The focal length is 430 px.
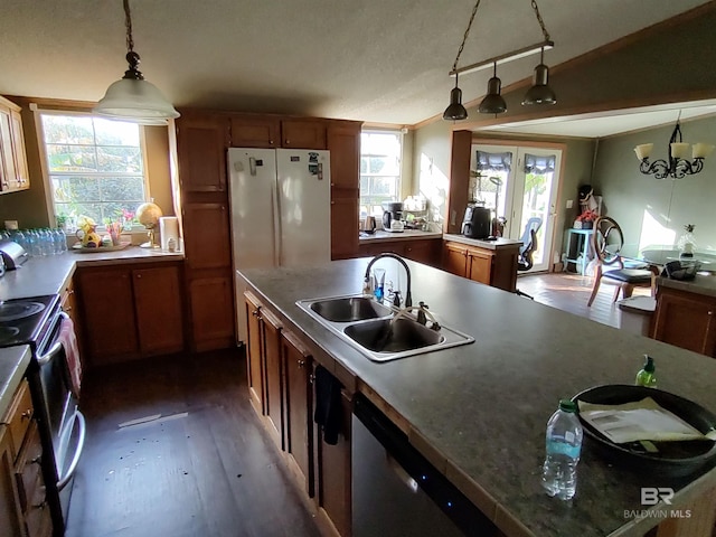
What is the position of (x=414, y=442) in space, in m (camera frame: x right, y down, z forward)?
(0.14, 0.43, 1.07)

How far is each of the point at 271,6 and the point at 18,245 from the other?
7.80ft

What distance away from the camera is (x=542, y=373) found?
136 centimetres

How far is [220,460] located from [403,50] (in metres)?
2.87

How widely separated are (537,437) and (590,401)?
0.23m

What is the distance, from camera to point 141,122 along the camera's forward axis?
85.3 inches

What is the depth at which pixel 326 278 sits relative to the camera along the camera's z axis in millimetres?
2584

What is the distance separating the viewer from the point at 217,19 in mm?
2396

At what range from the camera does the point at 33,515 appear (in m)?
1.48

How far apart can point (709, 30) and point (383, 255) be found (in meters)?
2.55

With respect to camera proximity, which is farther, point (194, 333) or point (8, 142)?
point (194, 333)

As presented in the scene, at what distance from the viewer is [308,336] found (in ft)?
5.50

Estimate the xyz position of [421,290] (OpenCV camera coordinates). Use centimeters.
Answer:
(34, 12, 233)

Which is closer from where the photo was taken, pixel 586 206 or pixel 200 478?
pixel 200 478

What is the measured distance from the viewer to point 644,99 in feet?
9.86

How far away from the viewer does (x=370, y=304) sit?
7.02 ft

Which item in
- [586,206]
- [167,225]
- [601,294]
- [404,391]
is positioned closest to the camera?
[404,391]

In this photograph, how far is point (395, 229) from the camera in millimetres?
4762

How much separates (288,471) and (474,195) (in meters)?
4.69

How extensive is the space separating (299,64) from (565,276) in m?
5.33

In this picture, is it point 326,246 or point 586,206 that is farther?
point 586,206

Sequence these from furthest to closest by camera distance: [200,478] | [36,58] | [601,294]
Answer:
[601,294], [36,58], [200,478]

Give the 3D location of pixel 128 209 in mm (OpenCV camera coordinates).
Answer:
(-2052, -524, 3863)
